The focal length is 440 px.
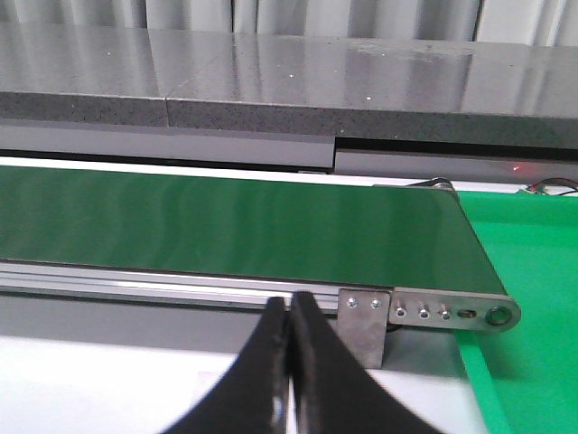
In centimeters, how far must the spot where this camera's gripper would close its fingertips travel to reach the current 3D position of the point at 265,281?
17.9

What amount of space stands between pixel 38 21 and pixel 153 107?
691mm

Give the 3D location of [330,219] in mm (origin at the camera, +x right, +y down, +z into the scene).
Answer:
(31, 9, 361)

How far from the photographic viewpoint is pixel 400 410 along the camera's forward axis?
0.217ft

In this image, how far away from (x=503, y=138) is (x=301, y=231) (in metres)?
0.324

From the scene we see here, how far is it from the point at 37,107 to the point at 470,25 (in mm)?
848

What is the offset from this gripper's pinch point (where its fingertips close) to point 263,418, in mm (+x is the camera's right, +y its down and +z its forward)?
(-5, -1, -53)

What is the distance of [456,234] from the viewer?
34.3 cm

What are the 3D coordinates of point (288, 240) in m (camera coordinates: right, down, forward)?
(-0.003, 0.025, 0.334)

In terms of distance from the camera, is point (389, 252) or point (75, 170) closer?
point (389, 252)

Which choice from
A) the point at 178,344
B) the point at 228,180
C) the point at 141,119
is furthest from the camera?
the point at 141,119

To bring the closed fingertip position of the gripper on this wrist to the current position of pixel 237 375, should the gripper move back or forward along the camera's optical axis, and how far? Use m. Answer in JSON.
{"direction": "back", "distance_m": 0.040}

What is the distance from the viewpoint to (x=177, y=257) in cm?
31.5

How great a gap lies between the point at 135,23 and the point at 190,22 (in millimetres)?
129

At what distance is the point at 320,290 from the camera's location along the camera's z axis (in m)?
0.292

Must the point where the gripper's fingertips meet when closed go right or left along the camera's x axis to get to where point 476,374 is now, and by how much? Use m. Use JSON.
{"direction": "right", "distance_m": 0.111}

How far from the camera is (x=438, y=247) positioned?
0.326 meters

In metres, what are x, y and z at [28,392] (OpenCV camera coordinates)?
(-0.174, 0.122, 0.294)

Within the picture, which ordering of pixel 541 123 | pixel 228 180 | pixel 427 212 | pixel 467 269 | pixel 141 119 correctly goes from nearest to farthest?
pixel 467 269, pixel 427 212, pixel 228 180, pixel 541 123, pixel 141 119

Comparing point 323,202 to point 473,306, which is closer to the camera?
point 473,306

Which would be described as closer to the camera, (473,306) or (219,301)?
(473,306)

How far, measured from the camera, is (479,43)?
3.066ft

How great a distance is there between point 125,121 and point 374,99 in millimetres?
317

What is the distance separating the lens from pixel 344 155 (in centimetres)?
57.5

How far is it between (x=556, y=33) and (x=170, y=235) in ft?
3.155

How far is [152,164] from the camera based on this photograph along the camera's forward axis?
0.604 m

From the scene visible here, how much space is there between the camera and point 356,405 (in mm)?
68
